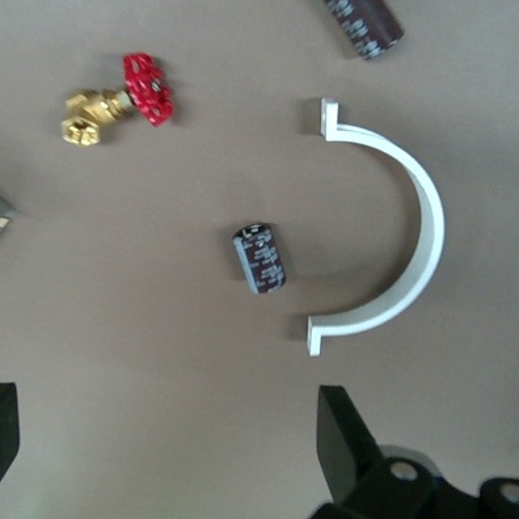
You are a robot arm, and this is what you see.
<question>If you stood opposite the camera facing the lens, which side is the red-handled brass valve on, left or right?
(A) left
(B) right</question>
<answer>B</answer>
<question>With sorted(objs, key=lambda o: -o.x), would the red-handled brass valve appear after or before a detection at the image's centre column?
(A) before
(B) after</question>
<answer>B</answer>
